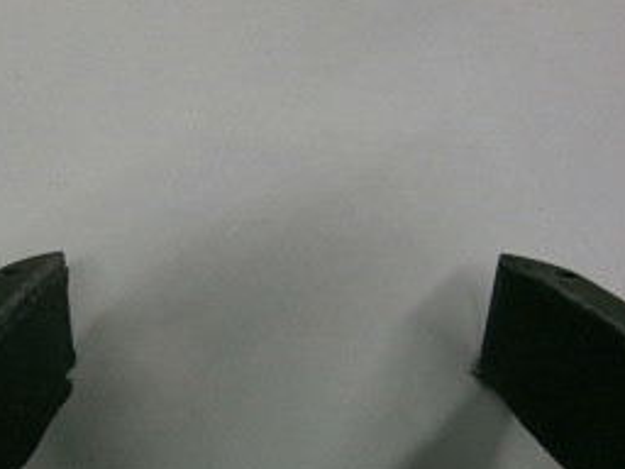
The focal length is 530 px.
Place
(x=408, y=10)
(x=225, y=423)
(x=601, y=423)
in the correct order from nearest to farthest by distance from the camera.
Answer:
1. (x=601, y=423)
2. (x=225, y=423)
3. (x=408, y=10)

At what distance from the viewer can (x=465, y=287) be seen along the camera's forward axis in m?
0.12

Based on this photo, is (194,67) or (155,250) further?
(194,67)

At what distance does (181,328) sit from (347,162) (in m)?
0.06

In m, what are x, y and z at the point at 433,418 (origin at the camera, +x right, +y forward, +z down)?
(0.023, 0.108, 0.037)

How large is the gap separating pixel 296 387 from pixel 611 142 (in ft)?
0.34

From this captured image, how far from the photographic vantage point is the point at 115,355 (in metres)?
0.10

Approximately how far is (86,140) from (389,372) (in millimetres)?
91

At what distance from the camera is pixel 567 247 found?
0.13 m

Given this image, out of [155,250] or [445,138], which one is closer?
[155,250]

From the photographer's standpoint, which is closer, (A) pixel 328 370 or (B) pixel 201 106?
(A) pixel 328 370

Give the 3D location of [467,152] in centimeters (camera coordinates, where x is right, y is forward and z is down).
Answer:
(3.8, 14.0, -2.0)

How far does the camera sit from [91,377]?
0.10m

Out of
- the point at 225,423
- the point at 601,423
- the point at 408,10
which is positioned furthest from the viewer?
the point at 408,10

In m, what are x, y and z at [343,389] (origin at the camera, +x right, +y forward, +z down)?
(0.006, 0.108, 0.031)

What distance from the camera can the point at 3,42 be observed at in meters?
0.14

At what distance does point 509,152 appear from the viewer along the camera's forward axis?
5.57 inches

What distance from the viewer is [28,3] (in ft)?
0.48

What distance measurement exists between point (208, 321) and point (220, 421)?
21mm

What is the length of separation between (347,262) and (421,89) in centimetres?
5.6

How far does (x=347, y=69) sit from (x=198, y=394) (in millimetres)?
95

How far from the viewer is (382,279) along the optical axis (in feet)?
0.40

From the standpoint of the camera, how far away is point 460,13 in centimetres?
16.4
